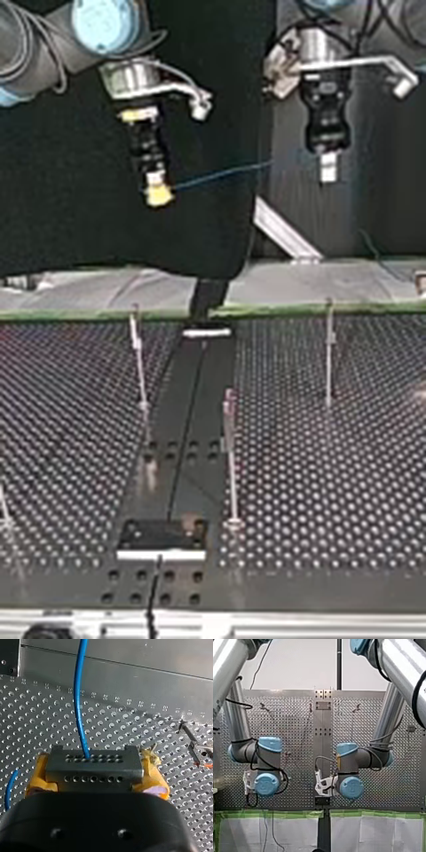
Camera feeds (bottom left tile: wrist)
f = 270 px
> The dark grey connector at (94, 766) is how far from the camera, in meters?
0.118 meters, roughly.
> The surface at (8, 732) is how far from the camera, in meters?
0.475 meters, roughly.
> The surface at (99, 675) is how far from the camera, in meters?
0.429 meters, roughly.
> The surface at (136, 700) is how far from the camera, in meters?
0.439 meters, roughly.
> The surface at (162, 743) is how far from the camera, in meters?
0.461 meters, roughly.
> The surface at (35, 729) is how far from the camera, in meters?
0.469 meters, roughly.
